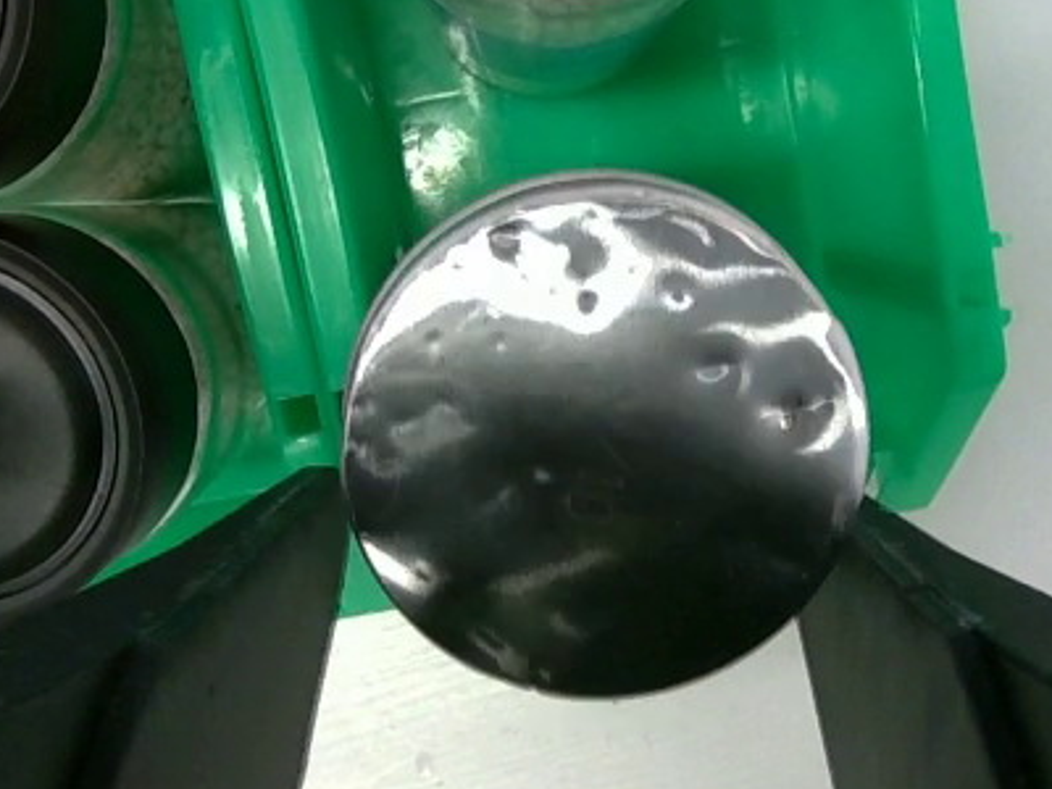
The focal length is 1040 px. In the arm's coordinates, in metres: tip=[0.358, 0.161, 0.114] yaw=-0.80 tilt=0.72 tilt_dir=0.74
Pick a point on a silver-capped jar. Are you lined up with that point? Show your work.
Silver-capped jar: at (611, 432)
Where the gripper would land, going straight down: (561, 493)
Offset right in the image ≈ 0.005 m
Offset up in the image ≈ 0.017 m
Image right, in the arm's axes = (cos(yaw), sin(yaw)) = (cos(-0.80), sin(-0.80)) = (0.697, -0.717)
Image up, in the arm's axes = (-sin(yaw), cos(yaw)) = (0.717, 0.697)
Move = offset right · image right + offset up · image up = 0.005 · (0.697, -0.717) + 0.017 · (0.717, 0.697) = (0.016, 0.008) m
Goal = tip + move = (0.358, 0.161) + (0.016, 0.008) = (0.374, 0.169) m
Length of the move = √(0.016² + 0.008²) = 0.018 m
Lined up (within 0.02 m)? 0.018 < 0.02, so yes
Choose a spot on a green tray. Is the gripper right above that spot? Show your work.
Green tray: at (900, 117)
Where the gripper would land, going straight down: (561, 493)
Offset right in the image ≈ 0.062 m
Offset up in the image ≈ 0.055 m
Image right, in the arm's axes = (cos(yaw), sin(yaw)) = (cos(-0.80), sin(-0.80)) = (0.697, -0.717)
Image up, in the arm's axes = (-sin(yaw), cos(yaw)) = (0.717, 0.697)
Move = offset right · image right + offset up · image up = 0.062 · (0.697, -0.717) + 0.055 · (0.717, 0.697) = (0.083, -0.006) m
Goal = tip + move = (0.358, 0.161) + (0.083, -0.006) = (0.441, 0.155) m
Length of the move = √(0.083² + (-0.006)²) = 0.083 m
Lined up (within 0.02 m)? 0.083 ≥ 0.02, so no
